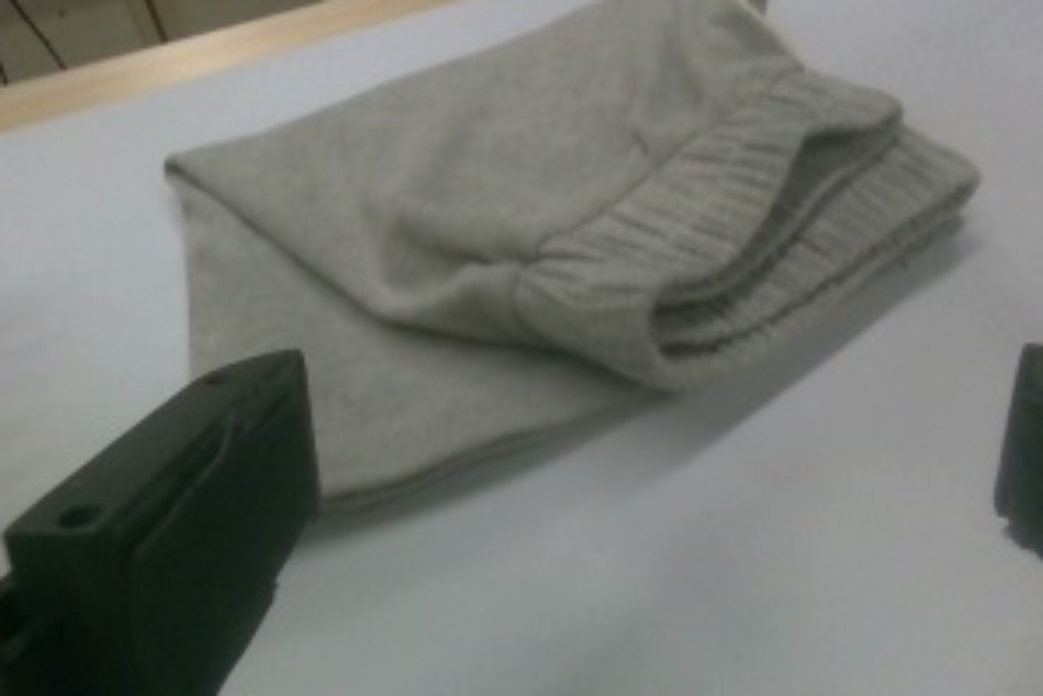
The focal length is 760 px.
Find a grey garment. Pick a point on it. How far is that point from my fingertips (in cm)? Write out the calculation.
Where the fingertips would meet: pixel (650, 376), depth ≈ 11.2 cm
Grey garment: pixel (537, 236), depth ≈ 20.0 cm
Forward = object depth - fingertip depth = 20.0 - 11.2 = 8.8 cm
Right of the fingertips ≈ -2.1 cm
Down from the fingertips ≈ -3.2 cm
Distance = √(forward² + right² + down²) = √(8.8² + (-2.1)² + (-3.2)²) = 9.6 cm
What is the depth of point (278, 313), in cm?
22.5
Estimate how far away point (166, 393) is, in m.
0.204
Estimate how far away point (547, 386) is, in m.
0.201
